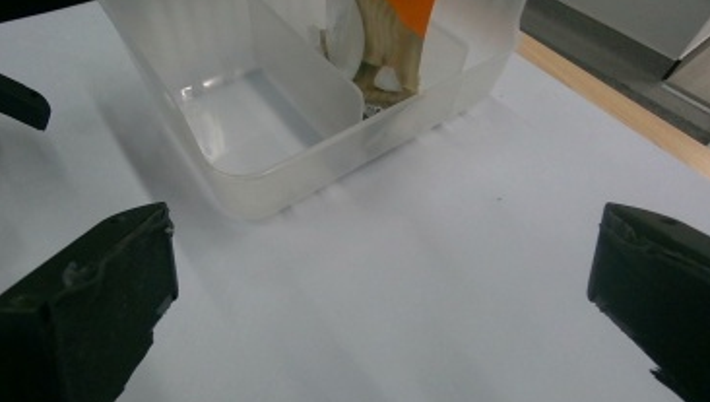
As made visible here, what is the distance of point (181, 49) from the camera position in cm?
27.6

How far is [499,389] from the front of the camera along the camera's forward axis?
0.200 metres

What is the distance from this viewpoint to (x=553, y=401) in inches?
7.83

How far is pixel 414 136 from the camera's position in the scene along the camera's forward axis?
280mm

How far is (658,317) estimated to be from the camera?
7.1 centimetres

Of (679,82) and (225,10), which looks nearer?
(225,10)

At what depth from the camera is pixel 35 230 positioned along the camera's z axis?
23.0cm

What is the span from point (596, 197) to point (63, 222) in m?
0.322

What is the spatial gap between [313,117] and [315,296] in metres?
0.124

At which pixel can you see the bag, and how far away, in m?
[390,18], 0.207 m

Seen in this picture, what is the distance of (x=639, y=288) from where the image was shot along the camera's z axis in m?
0.074

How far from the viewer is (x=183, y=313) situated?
0.210 meters

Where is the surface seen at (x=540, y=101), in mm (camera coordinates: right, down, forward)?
(140, -75, 321)

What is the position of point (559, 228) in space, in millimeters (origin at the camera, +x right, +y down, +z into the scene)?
(122, 16, 255)

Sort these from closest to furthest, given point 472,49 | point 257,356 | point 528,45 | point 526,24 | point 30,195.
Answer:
point 257,356 < point 30,195 < point 472,49 < point 528,45 < point 526,24

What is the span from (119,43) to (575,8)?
1.633m

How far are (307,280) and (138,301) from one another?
155 mm

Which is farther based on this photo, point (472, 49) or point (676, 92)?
point (676, 92)
